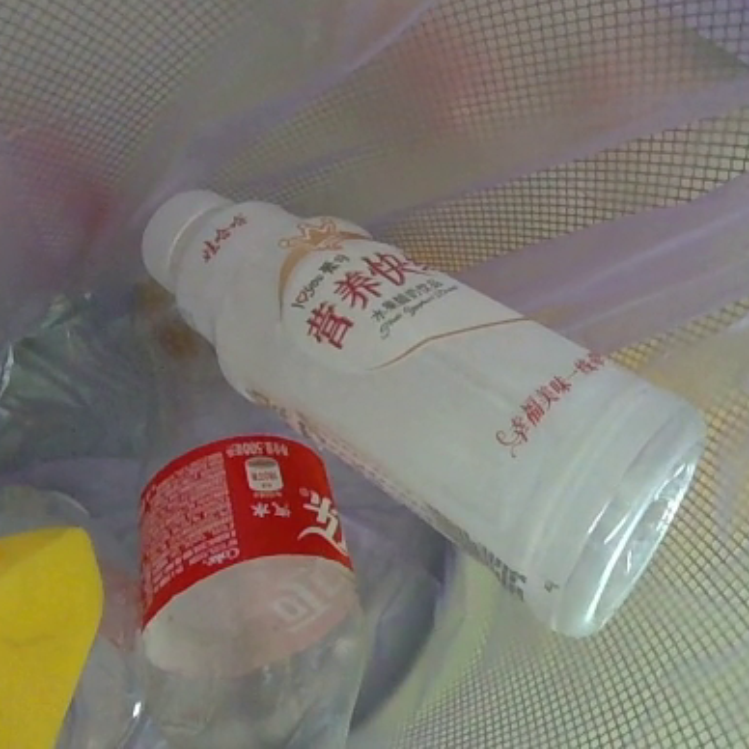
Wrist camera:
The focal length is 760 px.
(1) What does the white bottle seen at (408,402) measure across (centimetres)?
Solution: 6.0 centimetres
(2) What is the distance between the red-labelled bottle seen at (244,566) and the white bottle seen at (408,402), measured point to point (centimetres)?
Solution: 6.5 centimetres
